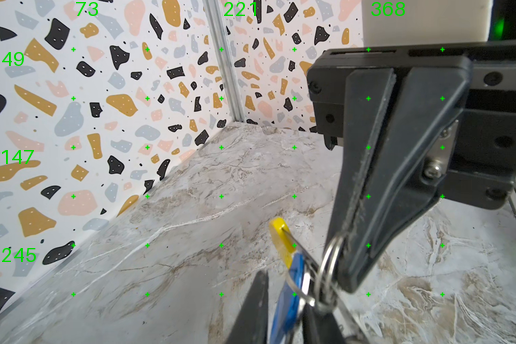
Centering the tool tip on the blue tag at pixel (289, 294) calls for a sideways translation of 0.3 centimetres right.
